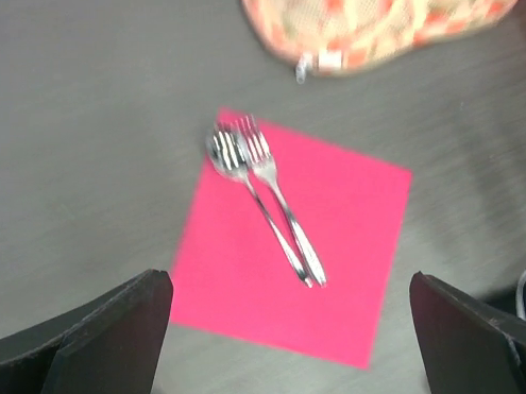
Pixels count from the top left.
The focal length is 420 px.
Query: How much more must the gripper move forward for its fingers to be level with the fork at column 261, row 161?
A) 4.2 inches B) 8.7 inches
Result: B
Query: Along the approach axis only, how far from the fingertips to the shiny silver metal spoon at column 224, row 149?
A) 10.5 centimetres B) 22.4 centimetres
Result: B
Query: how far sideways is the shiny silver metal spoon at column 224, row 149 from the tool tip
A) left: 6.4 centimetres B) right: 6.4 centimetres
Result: A
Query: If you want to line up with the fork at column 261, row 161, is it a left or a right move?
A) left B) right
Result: A
